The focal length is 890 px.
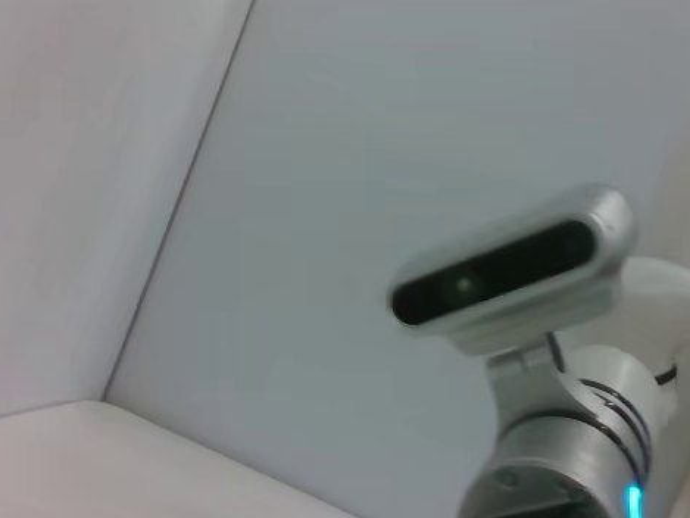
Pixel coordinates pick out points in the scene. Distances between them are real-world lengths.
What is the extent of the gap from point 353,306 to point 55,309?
0.822 ft

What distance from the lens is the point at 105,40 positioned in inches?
25.41

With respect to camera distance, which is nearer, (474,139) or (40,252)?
(40,252)

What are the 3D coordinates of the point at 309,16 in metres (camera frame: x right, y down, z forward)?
(-0.032, -0.220, 0.826)

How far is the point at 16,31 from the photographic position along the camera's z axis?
0.56 metres

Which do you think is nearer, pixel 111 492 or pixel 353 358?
pixel 111 492

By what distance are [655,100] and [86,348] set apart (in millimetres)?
529

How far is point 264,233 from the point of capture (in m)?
0.82

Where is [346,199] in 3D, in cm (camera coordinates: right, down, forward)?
(0.1, -5.4, 80.7)

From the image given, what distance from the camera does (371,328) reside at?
2.615 ft

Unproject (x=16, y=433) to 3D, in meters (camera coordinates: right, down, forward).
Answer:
(-0.247, 0.132, 0.688)

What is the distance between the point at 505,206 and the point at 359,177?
133mm

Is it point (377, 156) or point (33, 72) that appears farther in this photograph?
point (377, 156)

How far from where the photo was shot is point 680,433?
176.5 cm

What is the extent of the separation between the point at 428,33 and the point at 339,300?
9.86 inches

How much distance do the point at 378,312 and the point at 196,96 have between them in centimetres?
25.1

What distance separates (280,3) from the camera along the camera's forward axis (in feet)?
2.74

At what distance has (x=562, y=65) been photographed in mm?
770

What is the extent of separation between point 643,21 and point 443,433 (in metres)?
0.39

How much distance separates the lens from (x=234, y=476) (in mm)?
778

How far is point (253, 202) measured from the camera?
0.83 meters
